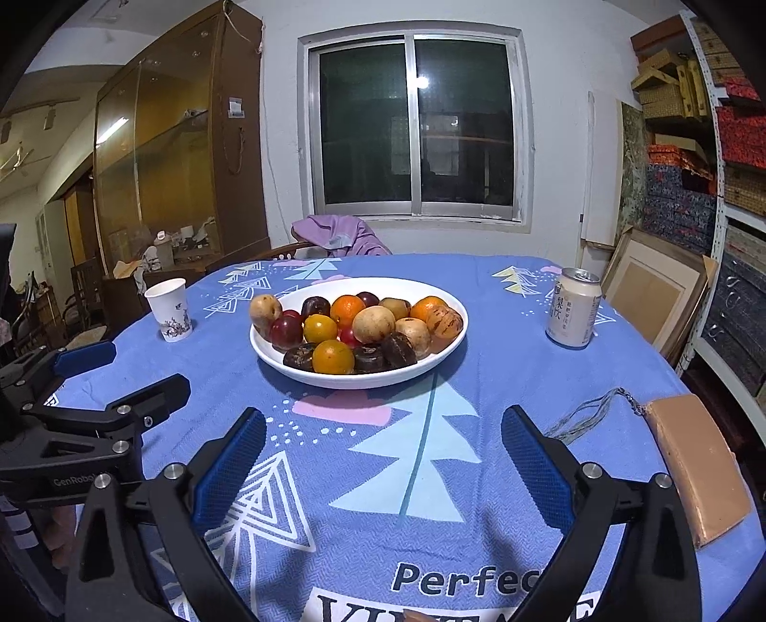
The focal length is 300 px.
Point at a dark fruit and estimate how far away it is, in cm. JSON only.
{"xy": [397, 348], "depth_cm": 25.8}
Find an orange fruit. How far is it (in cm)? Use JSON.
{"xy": [344, 309], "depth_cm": 33.6}
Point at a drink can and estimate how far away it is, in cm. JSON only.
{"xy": [575, 301], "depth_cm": 29.2}
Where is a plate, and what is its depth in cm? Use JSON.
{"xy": [344, 286], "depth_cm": 44.9}
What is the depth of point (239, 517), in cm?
15.4
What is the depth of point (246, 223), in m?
1.29
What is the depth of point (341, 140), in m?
1.36
